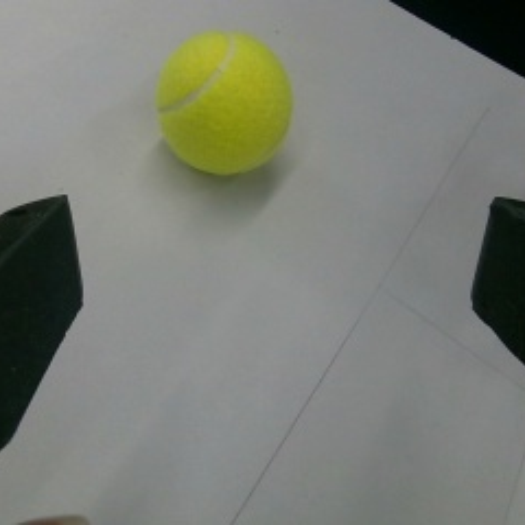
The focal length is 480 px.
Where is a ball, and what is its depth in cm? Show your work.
Position in the image: (224, 101)
Opposite edges: (224, 31), (224, 173)
Span in the image = 173 - 31 = 142 px
Real span ≈ 6.3 cm
Distance = focal length × real span / span in the image = 480 × 6.3 / 142 = 21.3 cm
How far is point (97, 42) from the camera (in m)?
0.285
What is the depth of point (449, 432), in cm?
20.5
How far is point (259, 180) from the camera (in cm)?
25.5
